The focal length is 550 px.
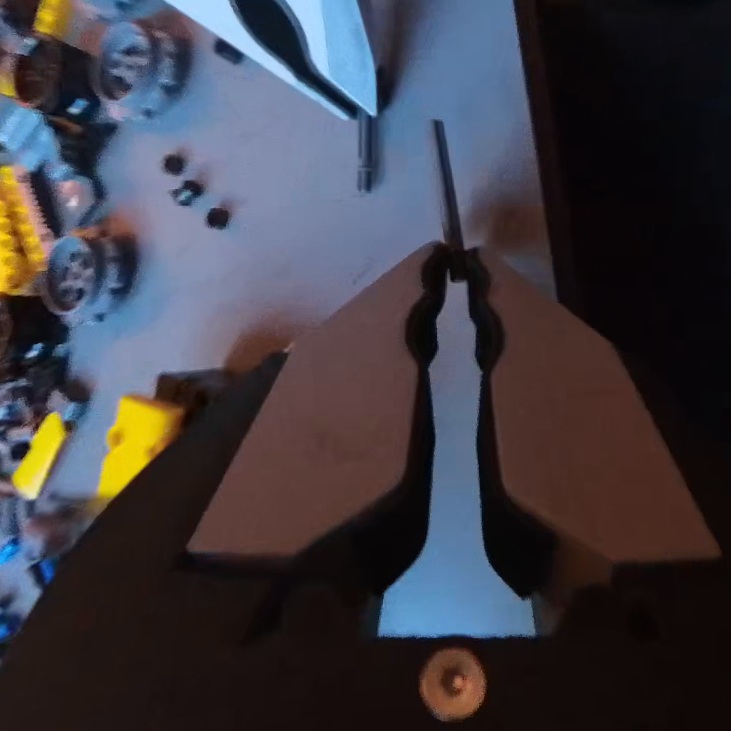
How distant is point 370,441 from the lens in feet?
0.27

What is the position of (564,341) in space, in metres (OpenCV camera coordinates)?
(0.036, -0.004, 0.093)

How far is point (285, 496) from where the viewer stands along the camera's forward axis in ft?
0.25

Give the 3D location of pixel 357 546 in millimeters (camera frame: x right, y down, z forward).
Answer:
(0, 22, 71)

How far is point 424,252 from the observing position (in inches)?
4.80

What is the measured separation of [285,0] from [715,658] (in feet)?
0.49

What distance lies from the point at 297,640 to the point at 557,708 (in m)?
0.03

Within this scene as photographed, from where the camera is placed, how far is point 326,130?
0.587 feet

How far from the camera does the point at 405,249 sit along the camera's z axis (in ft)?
0.54

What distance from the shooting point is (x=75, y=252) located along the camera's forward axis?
9.22 inches

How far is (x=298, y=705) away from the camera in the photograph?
54 millimetres

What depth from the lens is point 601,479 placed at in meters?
0.07

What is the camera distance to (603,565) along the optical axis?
0.06 metres

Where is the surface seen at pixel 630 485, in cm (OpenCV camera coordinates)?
(3.6, 1.6, 7.0)
